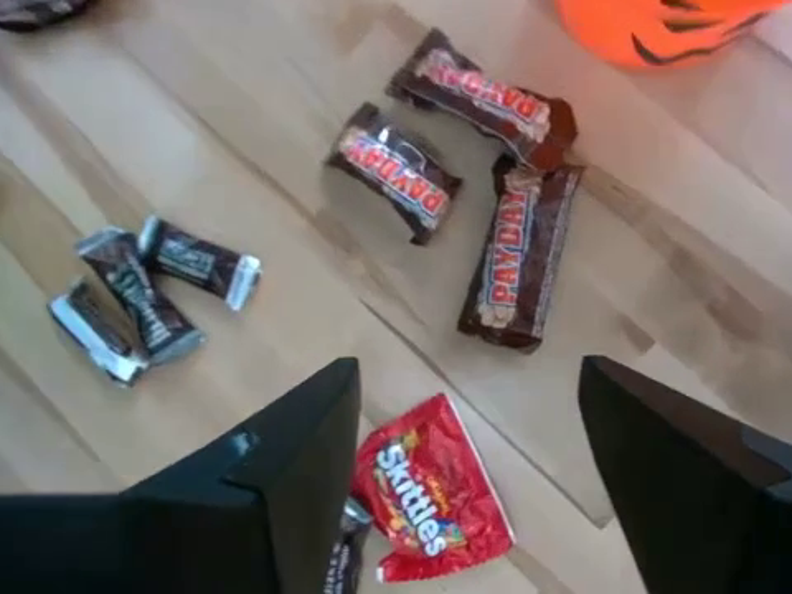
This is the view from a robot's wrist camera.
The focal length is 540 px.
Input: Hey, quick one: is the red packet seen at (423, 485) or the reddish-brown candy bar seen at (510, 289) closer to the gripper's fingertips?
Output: reddish-brown candy bar
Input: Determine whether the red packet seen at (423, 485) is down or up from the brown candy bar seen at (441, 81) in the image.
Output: down
